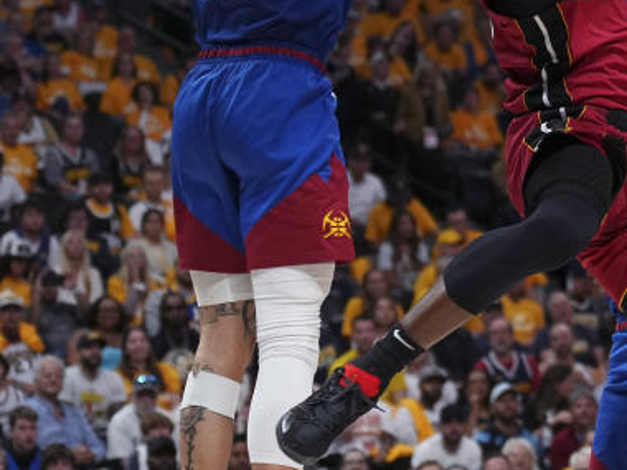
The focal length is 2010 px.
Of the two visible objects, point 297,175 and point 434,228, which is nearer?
point 297,175

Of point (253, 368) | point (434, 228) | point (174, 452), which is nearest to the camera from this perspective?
point (174, 452)

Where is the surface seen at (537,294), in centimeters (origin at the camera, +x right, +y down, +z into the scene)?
(204, 55, 1838)

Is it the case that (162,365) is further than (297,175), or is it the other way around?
(162,365)

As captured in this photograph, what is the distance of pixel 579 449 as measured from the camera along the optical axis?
14.4 meters

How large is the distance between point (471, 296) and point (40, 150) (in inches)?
479

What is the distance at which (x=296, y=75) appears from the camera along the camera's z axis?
20.3ft

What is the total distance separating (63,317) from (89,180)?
216 centimetres

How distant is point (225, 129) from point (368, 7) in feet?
52.1

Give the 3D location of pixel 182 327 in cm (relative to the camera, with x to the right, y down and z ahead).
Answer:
(-100, 70, 1559)

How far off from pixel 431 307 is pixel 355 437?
30.1ft

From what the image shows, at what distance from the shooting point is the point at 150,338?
1573cm

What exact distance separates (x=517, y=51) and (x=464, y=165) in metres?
14.1

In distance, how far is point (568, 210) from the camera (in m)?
5.88

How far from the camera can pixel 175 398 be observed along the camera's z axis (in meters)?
14.6

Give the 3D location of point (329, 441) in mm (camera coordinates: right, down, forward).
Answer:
(45, 574, 5655)

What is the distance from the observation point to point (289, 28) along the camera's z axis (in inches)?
245

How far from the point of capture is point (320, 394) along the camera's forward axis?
18.9 ft

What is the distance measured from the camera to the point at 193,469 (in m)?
6.30

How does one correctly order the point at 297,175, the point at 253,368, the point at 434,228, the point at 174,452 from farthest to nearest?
the point at 434,228, the point at 253,368, the point at 174,452, the point at 297,175

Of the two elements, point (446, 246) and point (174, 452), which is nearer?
point (174, 452)

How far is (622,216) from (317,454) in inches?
48.7

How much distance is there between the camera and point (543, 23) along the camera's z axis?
610 centimetres
